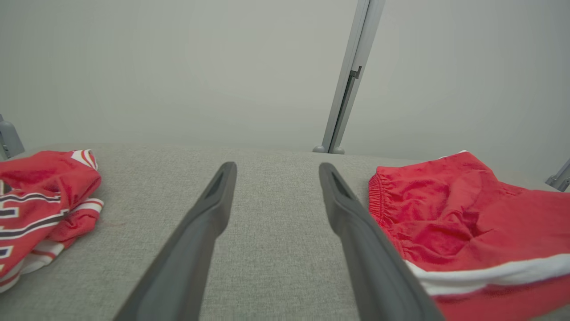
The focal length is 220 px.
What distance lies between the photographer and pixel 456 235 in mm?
212

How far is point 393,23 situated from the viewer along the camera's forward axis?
0.574 meters

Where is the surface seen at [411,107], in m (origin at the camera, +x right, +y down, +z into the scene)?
(0.413, -0.153, 0.697)

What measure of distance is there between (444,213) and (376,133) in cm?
53.9

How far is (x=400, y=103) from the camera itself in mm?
688

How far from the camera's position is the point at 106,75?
578mm

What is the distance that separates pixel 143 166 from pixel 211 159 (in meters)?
0.095

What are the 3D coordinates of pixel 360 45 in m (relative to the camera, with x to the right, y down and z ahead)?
(0.214, -0.303, 0.598)

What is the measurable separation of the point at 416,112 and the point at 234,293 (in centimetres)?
75.6

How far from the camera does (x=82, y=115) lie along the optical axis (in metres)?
0.623

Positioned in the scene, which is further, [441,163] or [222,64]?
[222,64]

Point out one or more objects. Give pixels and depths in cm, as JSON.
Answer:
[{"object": "shorts", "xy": [454, 218], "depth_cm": 22.2}]

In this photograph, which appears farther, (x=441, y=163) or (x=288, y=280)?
(x=441, y=163)

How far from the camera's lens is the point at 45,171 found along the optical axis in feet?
0.727

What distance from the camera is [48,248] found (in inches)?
6.70

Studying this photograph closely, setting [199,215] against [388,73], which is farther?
[388,73]

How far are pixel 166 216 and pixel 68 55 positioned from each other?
2.072ft

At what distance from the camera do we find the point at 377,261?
6.1cm
